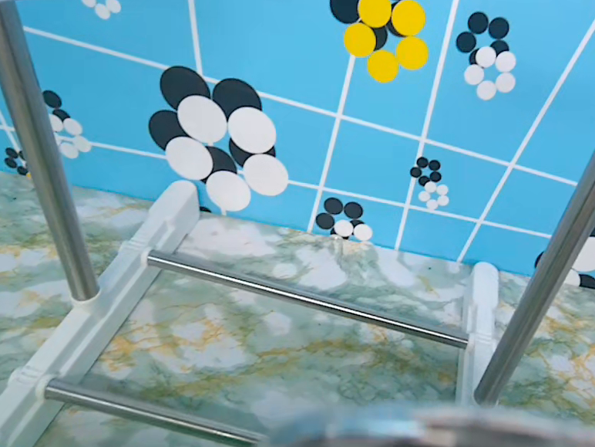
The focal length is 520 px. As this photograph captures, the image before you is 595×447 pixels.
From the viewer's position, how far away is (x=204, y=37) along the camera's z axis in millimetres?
578

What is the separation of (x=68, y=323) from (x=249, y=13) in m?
0.331

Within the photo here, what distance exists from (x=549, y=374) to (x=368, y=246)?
274mm

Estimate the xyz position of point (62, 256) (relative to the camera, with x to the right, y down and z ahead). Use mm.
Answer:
(-197, 28, 500)

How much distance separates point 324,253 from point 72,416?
318 millimetres

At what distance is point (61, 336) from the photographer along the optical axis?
0.519m

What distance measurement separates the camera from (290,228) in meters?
0.708

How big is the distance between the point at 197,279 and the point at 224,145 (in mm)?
153

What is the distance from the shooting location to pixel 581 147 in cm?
54.2

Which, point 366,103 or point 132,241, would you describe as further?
point 132,241

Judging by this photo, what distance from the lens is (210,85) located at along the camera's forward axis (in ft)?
2.001

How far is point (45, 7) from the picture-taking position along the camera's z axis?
23.76 inches

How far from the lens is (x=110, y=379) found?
1.776 ft

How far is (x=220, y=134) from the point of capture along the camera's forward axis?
64.5 centimetres

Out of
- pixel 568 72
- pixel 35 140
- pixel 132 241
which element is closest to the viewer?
pixel 35 140

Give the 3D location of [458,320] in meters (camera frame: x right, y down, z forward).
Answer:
(0.203, 0.111, 0.607)

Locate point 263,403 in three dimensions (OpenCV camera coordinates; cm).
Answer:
(-2.8, 16.8, 52.5)

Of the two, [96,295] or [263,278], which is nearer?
[96,295]

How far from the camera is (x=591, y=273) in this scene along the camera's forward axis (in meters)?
0.637

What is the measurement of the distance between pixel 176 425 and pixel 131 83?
357mm

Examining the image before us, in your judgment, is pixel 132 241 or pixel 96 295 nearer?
pixel 96 295

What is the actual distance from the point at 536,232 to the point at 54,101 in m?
0.602

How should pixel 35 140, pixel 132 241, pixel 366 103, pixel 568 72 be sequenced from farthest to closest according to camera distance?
pixel 132 241
pixel 366 103
pixel 568 72
pixel 35 140
